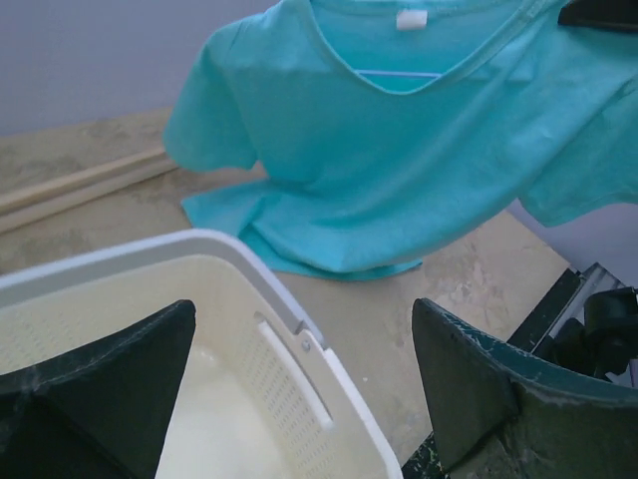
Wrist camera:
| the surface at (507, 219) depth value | 0.81 meters. |
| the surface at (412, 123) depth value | 0.39 meters. |
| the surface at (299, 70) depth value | 0.36 meters. |
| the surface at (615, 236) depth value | 0.73 meters. |
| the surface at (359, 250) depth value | 0.50 meters. |
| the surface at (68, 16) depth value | 0.54 meters. |
